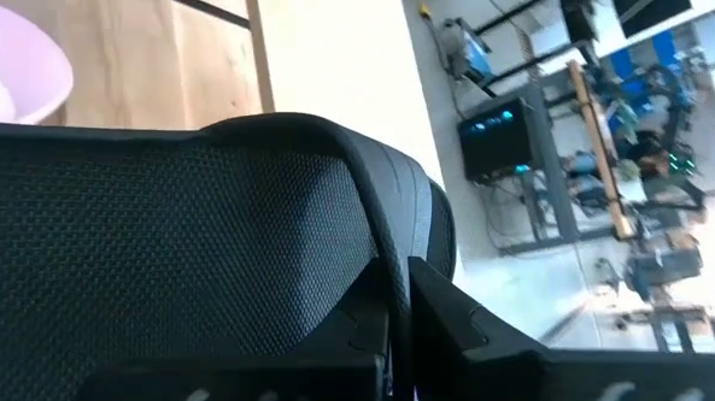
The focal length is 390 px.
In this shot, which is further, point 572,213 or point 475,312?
point 572,213

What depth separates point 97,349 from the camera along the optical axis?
8.9 cm

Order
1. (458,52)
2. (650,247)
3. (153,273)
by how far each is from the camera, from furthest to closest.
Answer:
1. (650,247)
2. (458,52)
3. (153,273)

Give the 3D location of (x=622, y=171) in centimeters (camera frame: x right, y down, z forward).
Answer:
(181.3, -19.8, 263.1)

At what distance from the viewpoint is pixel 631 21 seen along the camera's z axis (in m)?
2.613

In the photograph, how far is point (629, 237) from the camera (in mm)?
2669

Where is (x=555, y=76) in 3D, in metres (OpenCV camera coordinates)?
(1.505, -0.944, 2.955)

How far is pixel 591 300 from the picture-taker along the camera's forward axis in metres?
4.169

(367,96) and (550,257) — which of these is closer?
(367,96)

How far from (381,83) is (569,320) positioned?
404.8 cm

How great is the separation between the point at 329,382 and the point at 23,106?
30.4cm

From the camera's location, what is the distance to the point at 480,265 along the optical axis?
261.8cm

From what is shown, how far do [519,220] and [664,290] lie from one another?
1700mm

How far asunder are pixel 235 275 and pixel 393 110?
0.268 meters

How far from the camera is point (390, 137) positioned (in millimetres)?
330

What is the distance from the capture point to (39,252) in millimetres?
85

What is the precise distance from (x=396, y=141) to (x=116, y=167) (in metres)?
0.263

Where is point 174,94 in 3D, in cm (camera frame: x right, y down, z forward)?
(-16.6, -9.6, 35.6)

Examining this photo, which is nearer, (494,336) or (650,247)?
(494,336)

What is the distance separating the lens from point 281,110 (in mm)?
246

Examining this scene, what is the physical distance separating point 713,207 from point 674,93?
109.3cm

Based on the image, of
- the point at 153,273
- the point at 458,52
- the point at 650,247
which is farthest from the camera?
the point at 650,247

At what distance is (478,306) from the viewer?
76 mm
